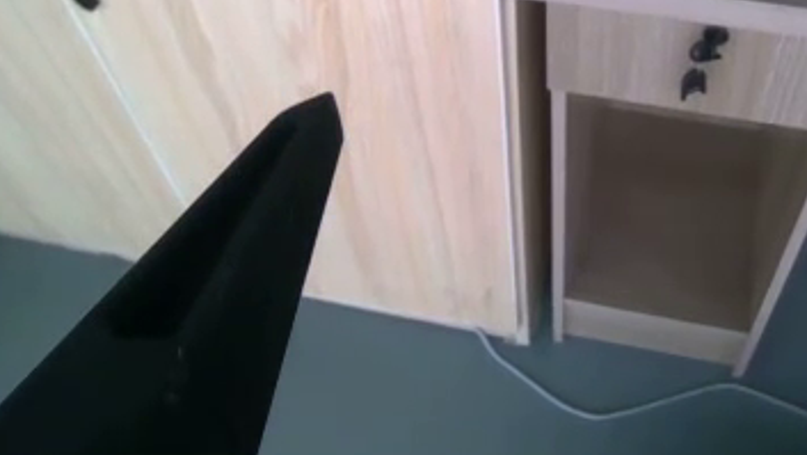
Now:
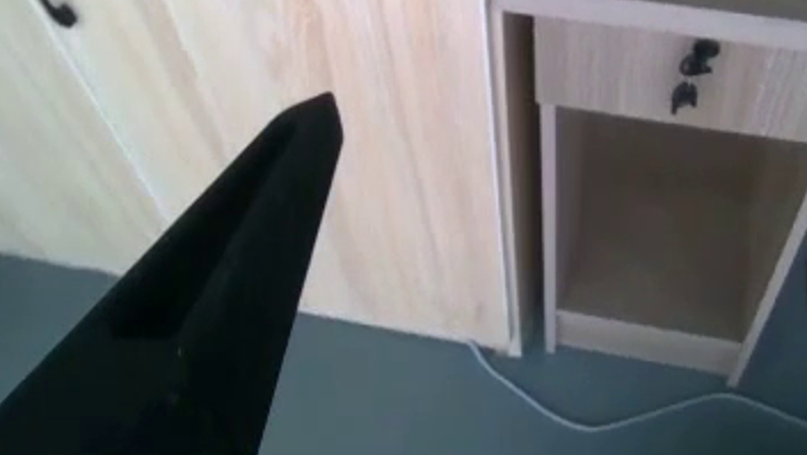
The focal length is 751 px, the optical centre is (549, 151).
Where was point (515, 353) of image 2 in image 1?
[523, 341]
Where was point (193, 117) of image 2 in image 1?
[211, 102]
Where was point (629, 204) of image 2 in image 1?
[637, 196]
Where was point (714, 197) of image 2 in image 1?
[721, 190]
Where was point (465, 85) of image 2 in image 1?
[478, 71]
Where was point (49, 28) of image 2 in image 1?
[72, 12]
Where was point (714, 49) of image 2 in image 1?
[723, 35]
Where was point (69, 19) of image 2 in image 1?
[92, 3]
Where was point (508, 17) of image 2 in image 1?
[521, 2]
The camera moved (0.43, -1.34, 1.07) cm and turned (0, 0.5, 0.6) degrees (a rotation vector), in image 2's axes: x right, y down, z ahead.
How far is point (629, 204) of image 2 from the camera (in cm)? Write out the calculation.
In image 1: (637, 196)
Lens distortion: small
Without the rotation = (637, 196) rotated by (0, -0.5, -0.6) degrees = (631, 195)
Parallax in y = 195 − 204 = -9 px, too small to triangulate
Estimated depth ≈ 112.3 cm
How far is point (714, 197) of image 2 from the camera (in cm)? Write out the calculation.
In image 1: (721, 190)
Lens distortion: small
Without the rotation = (721, 190) rotated by (0, -0.5, -0.6) degrees = (715, 188)
Parallax in y = 188 − 197 = -9 px, too small to triangulate
Estimated depth ≈ 113.1 cm
